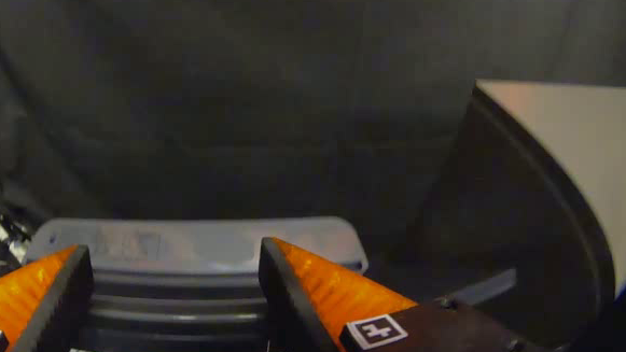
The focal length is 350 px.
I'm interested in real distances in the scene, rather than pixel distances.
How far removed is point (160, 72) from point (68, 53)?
161 millimetres

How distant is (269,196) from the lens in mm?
721

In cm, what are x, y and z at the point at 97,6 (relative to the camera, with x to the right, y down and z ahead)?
(-29.9, -28.0, 37.2)

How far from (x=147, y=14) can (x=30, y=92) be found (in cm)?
28.6

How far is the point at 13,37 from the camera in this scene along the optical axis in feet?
1.178

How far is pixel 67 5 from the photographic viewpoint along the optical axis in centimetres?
35.5

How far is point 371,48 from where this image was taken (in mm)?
528

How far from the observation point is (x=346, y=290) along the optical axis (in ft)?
0.389

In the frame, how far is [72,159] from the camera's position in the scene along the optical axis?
0.571 m

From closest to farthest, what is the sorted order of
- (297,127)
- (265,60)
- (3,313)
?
(3,313) < (265,60) < (297,127)

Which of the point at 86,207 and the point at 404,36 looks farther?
the point at 86,207

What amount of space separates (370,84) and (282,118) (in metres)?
0.167

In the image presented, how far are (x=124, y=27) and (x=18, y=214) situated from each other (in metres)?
0.573

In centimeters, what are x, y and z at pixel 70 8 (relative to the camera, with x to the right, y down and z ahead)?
(-34.5, -28.2, 36.0)

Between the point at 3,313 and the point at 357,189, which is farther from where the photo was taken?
the point at 357,189

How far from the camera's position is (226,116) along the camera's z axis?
1.845ft

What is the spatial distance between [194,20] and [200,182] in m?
0.363

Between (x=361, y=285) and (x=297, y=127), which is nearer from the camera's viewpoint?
(x=361, y=285)

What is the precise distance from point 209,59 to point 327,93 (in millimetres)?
205

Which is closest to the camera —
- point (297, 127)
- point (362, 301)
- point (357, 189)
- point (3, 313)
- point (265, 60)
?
point (3, 313)

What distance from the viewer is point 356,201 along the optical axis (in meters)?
0.787

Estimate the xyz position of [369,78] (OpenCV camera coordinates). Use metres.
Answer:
(0.103, -0.180, 0.568)

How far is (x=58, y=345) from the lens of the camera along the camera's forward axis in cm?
7.7
